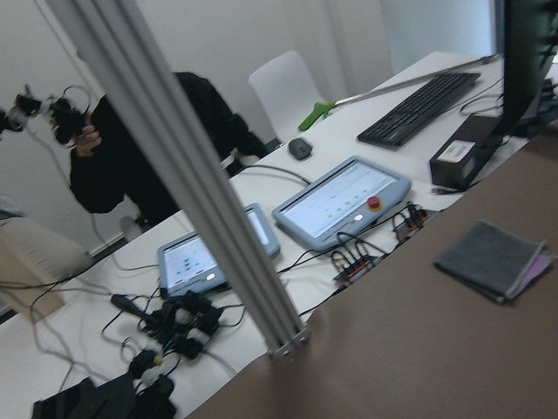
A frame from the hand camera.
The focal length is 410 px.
**Question:** I want to know how far pixel column 91, row 306 is from the camera. Answer in centimetres. Round it. Answer in a sentence.
**Answer:** In camera coordinates, pixel column 91, row 306 has a depth of 94 centimetres.

**Question:** Which has the larger distance to the camera, pixel column 310, row 221 or pixel column 407, row 344? Answer in a sentence.
**Answer:** Of pixel column 310, row 221 and pixel column 407, row 344, the one with the larger depth is pixel column 310, row 221.

**Question:** Measure how much further back pixel column 120, row 256 is relative to pixel column 288, row 278. Answer in centimetres. Round it. Answer in a sentence.
**Answer:** The range offset of pixel column 120, row 256 beyond pixel column 288, row 278 is 22 centimetres.

**Question:** If you stretched a string from pixel column 120, row 256 straight to pixel column 91, row 306, how long would it be? Answer in centimetres. Round it. Answer in a sentence.
**Answer:** distance from pixel column 120, row 256 to pixel column 91, row 306 is roughly 14 centimetres

**Question:** From this vantage point, how far off is pixel column 379, row 342? Answer in centimetres. Round it. Answer in a sentence.
**Answer:** By my estimate, pixel column 379, row 342 is 54 centimetres from the camera.

**Question:** Say how far pixel column 379, row 342 is from pixel column 310, row 221. Answer in centimetres. Round it. Answer in a sentence.
**Answer:** The direct distance between pixel column 379, row 342 and pixel column 310, row 221 works out to 37 centimetres.

